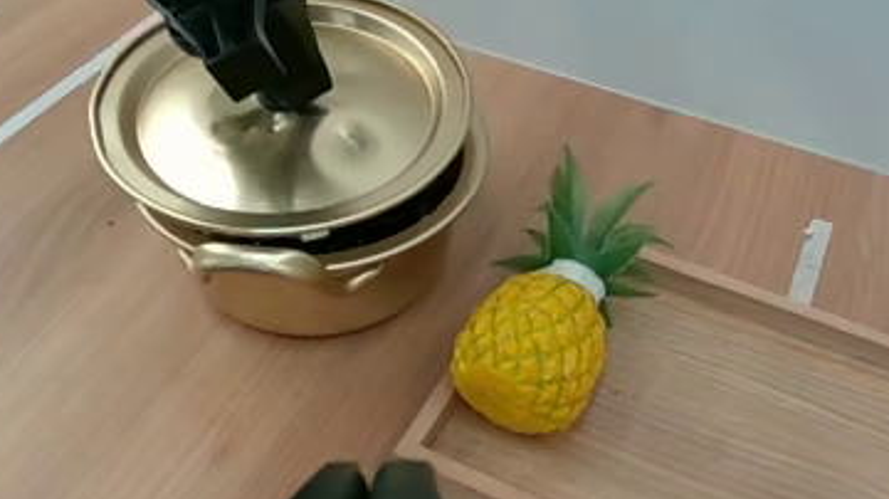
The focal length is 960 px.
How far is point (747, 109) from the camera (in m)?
0.57
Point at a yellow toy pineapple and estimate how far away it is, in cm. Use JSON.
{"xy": [529, 352], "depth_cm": 37.3}
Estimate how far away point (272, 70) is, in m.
0.37
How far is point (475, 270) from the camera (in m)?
0.49
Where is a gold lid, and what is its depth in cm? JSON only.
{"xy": [225, 166], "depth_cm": 40.0}
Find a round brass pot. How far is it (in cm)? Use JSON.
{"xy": [282, 290], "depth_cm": 41.1}
